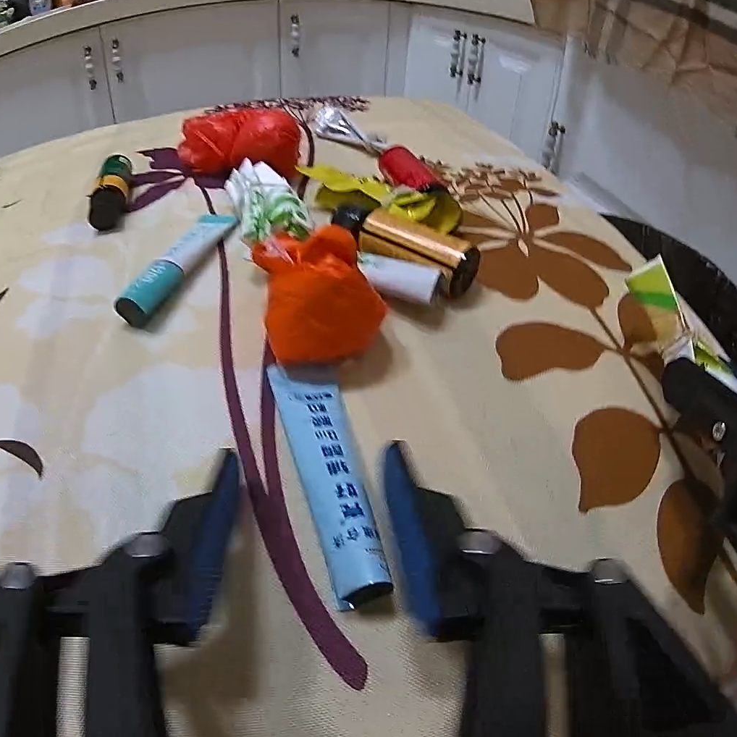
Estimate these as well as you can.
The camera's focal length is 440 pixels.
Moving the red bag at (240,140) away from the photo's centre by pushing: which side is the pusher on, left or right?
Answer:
Right.
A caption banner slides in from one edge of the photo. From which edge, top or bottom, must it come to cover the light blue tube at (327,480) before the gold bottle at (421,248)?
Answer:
Bottom.
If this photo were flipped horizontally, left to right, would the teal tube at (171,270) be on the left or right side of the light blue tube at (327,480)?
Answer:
Right.
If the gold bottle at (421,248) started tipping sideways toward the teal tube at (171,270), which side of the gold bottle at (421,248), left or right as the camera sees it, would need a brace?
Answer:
Left.
